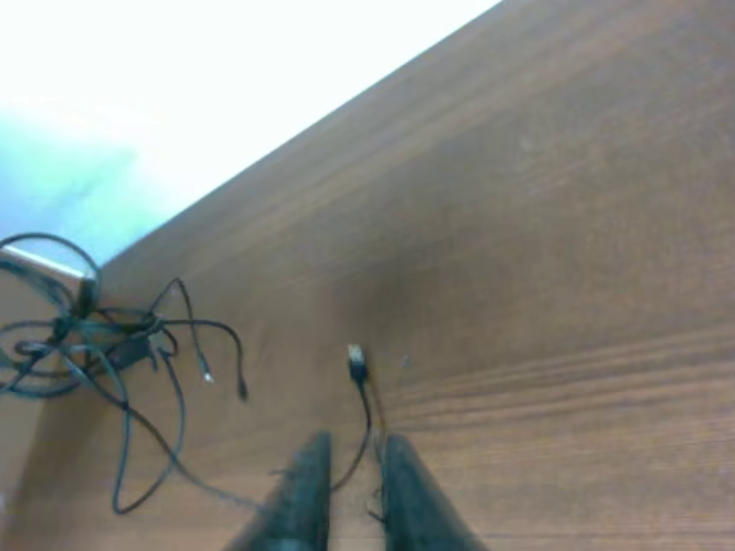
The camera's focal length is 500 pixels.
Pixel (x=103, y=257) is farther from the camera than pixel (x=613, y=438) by 646 mm.
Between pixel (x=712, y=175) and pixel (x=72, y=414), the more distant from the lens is pixel (x=72, y=414).
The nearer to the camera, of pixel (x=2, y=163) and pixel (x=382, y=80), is pixel (x=382, y=80).
